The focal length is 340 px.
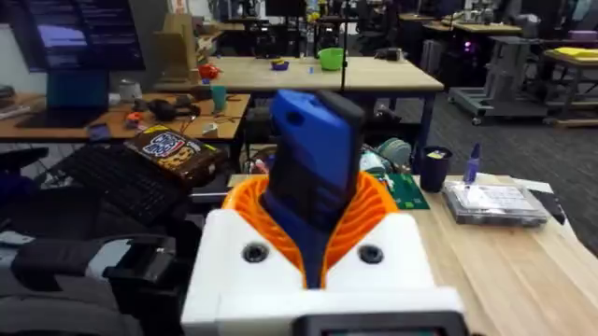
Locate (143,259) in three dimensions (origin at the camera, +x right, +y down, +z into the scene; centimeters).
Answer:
(-17.2, 10.3, 36.7)

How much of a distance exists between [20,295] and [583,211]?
2.598m

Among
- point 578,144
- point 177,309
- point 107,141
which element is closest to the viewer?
point 177,309

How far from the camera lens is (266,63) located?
247.0 cm

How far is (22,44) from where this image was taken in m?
1.494

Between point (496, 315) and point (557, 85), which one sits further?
point (557, 85)

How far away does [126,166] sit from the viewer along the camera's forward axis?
0.906 meters

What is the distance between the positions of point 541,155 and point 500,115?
0.744m

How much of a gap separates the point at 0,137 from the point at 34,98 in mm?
540

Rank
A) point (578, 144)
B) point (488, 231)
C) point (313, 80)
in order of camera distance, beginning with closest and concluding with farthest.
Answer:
point (488, 231)
point (313, 80)
point (578, 144)

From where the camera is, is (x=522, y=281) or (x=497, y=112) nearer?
(x=522, y=281)

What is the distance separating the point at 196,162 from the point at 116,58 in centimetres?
99.4

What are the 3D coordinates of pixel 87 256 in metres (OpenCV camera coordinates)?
(-0.235, 0.101, 0.371)

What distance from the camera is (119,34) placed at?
1477mm

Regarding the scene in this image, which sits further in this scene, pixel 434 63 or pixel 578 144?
pixel 434 63

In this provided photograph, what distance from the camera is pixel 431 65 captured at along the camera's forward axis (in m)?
4.178

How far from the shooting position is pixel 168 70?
1959 millimetres

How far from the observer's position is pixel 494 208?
29.16 inches

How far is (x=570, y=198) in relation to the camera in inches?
85.30

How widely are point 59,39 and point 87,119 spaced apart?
36.7 cm

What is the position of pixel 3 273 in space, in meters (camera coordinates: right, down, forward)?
(-0.324, 0.119, 0.369)

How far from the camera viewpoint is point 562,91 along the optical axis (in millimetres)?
3580

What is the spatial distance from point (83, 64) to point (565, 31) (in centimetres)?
416.3
